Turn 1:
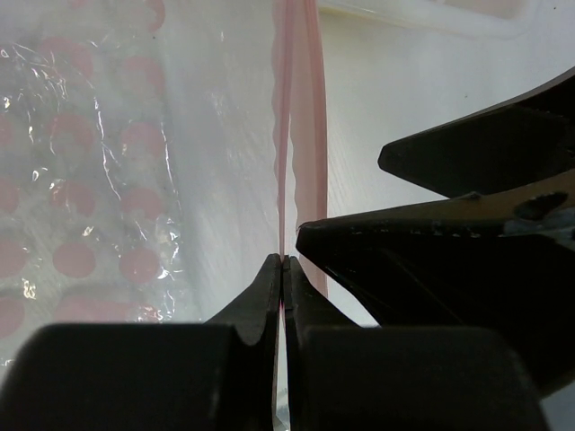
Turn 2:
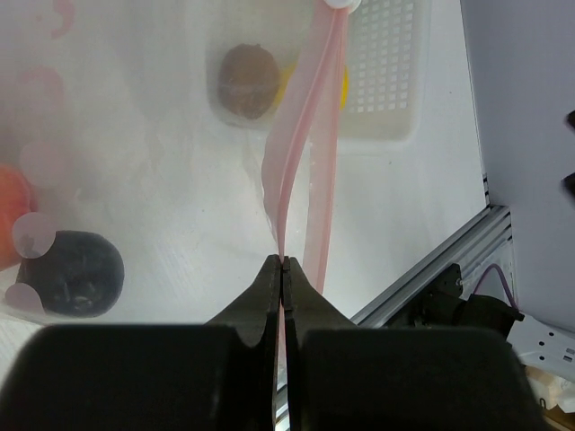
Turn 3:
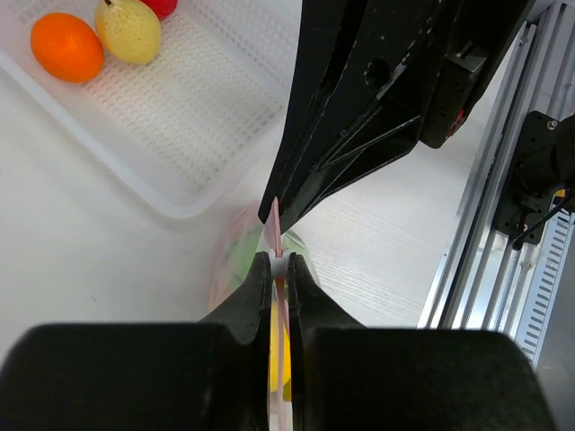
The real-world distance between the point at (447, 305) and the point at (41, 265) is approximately 52 cm.
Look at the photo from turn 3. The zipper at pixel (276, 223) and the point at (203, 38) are 45 cm apart.
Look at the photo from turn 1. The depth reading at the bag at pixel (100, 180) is 24 cm.
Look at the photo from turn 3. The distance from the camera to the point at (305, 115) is 13 cm.
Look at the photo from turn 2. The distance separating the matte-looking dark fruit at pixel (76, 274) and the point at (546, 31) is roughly 75 cm.
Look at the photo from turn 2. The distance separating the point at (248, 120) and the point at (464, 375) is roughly 38 cm.
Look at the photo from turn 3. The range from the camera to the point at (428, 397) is 3 cm.
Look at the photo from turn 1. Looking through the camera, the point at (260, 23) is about 27 cm away.
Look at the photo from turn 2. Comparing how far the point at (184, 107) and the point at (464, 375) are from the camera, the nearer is the point at (464, 375).
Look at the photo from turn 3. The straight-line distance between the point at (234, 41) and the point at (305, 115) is 43 cm.
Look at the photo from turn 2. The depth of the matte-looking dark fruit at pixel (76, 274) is 31 cm.
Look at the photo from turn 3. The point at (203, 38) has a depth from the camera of 49 cm.
